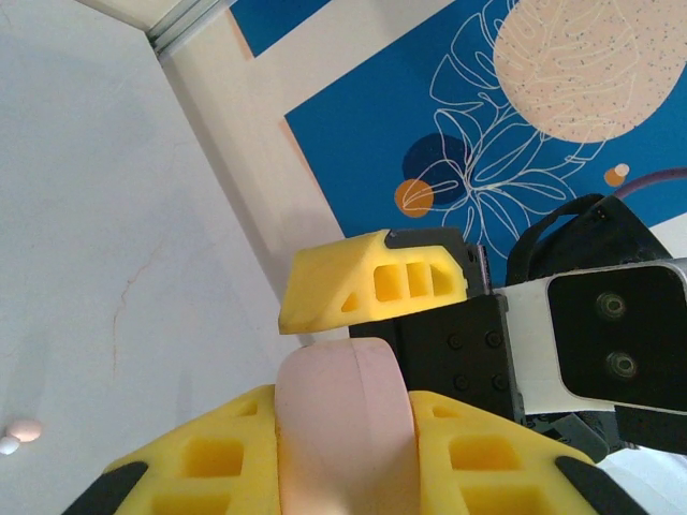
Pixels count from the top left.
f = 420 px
The picture puts pixel (x=49, y=361) at a depth of 34.6 cm.
Pixel (x=595, y=299) appears at a camera distance of 13.4 cm.
The camera depth at pixel (x=278, y=182) is 74.1 cm.
The actual distance between pixel (x=623, y=320) and pixel (x=278, y=182) is close to 66.2 cm.
Between pixel (x=122, y=275) and pixel (x=523, y=219), the one closer to the camera is pixel (x=122, y=275).
